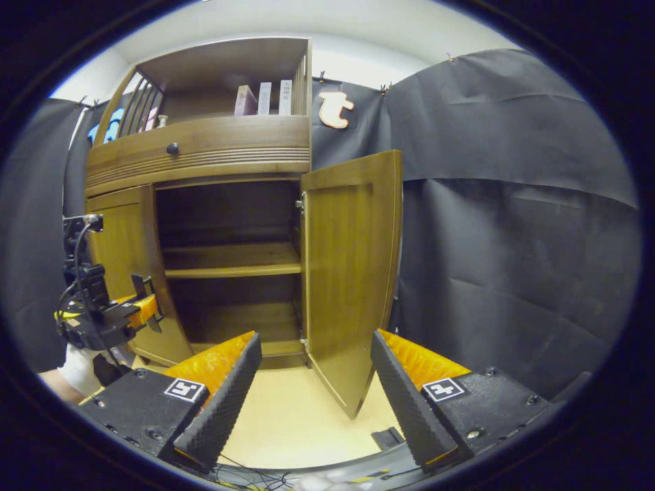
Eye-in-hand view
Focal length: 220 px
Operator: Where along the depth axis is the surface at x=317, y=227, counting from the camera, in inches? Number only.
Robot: 14.8
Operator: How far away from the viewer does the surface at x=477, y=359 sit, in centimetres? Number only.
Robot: 59.1
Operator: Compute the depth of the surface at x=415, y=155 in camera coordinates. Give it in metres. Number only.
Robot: 0.899
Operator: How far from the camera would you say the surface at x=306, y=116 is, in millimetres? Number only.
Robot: 389
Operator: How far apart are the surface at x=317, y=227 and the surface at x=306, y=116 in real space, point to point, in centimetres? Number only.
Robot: 27.9
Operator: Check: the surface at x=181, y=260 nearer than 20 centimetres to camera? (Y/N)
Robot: N
